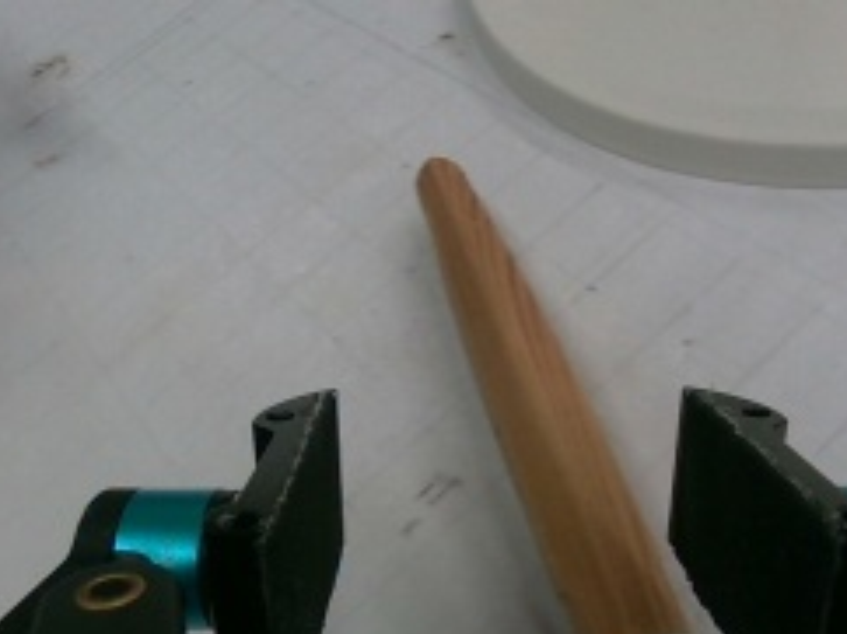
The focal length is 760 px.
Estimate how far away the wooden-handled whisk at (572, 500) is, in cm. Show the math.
True size: about 1.6 cm
Edge pixels: (531, 518), (625, 479)
Size in pixels = sqrt((625 - 531)^2 + (518 - 479)^2) = 102 px
Distance from the camera = focal length * true size / size in pixels = 760 * 1.6 / 102 = 11.9 cm
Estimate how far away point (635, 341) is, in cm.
15.8
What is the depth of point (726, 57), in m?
0.176
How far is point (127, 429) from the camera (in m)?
0.183
